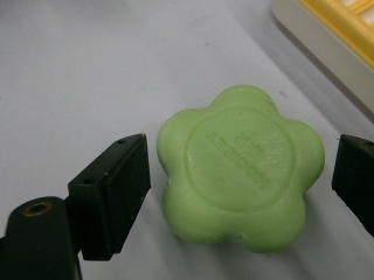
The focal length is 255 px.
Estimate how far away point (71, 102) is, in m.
0.139
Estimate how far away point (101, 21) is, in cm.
16.0
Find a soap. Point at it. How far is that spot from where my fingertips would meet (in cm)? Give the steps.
Where the fingertips would meet: at (239, 154), depth ≈ 11.2 cm
Soap: at (241, 169), depth ≈ 8.7 cm
Forward = object depth − fingertip depth = 8.7 − 11.2 = -2.5 cm
Right of the fingertips ≈ -0.1 cm
Down from the fingertips ≈ 0.4 cm
Total distance = √(forward² + right² + down²) = √((-2.5)² + (-0.1)² + 0.4²) = 2.5 cm
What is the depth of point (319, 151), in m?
0.092
